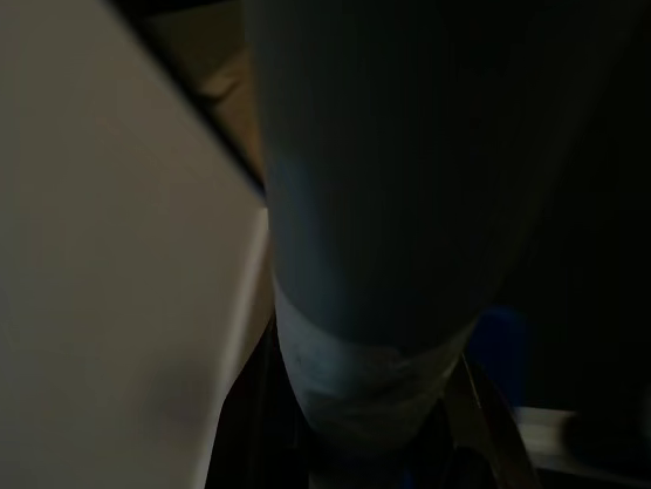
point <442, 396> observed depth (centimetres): 7.0
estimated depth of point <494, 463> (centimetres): 6.3
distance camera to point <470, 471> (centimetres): 6.5
